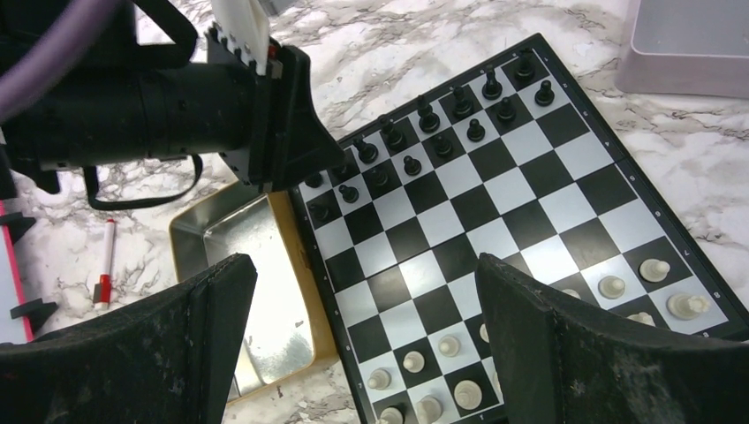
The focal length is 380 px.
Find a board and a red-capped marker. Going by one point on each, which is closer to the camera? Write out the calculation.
Board: pixel (539, 196), depth ≈ 30.9 cm
Red-capped marker: pixel (102, 289), depth ≈ 44.8 cm
Depths: 30.9 < 44.8
Closer to the camera: board
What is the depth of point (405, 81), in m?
0.399
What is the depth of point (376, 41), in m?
0.426
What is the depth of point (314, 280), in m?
0.354
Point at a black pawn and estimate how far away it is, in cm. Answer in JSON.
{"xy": [544, 94], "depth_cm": 32.2}
